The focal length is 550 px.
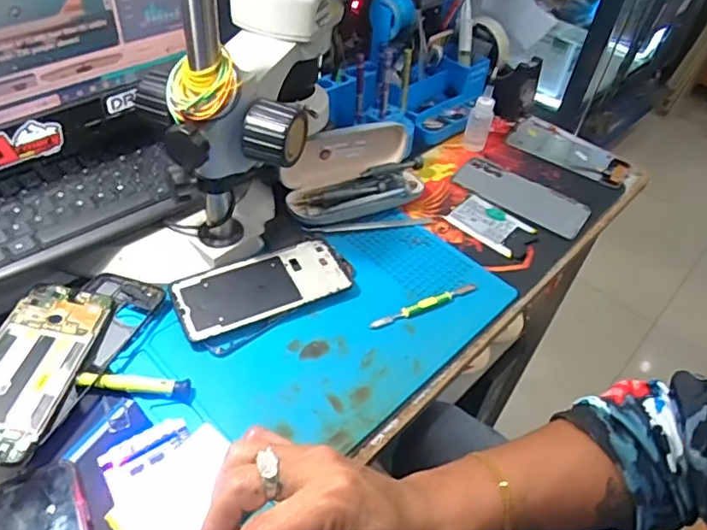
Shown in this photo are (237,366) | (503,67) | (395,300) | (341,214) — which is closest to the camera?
(237,366)

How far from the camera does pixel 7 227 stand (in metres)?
0.472

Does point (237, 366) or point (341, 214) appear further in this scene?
point (341, 214)

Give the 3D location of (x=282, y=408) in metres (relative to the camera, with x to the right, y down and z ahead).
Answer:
(-0.056, 0.113, 0.445)

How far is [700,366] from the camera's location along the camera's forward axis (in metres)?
1.464

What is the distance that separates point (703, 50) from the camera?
234.7cm

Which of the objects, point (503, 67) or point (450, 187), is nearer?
point (450, 187)

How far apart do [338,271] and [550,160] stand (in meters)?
0.366

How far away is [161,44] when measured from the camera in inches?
20.29

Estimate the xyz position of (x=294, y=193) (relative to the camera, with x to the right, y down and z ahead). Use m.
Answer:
(-0.064, -0.078, 0.599)

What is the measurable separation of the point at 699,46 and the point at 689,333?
1527 millimetres

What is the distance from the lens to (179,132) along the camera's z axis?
41.7cm

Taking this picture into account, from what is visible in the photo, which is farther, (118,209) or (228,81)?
(118,209)

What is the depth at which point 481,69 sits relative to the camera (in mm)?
763

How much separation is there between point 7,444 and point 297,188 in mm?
354

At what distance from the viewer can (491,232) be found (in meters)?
0.619

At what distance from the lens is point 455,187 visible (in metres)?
0.668

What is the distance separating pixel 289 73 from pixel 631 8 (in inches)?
79.80

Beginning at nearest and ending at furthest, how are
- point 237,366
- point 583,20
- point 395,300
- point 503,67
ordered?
point 237,366 → point 395,300 → point 503,67 → point 583,20

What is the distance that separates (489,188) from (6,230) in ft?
1.656

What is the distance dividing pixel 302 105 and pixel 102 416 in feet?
1.065

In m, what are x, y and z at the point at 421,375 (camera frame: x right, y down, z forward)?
(0.058, 0.095, 0.483)

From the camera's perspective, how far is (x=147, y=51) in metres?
0.510
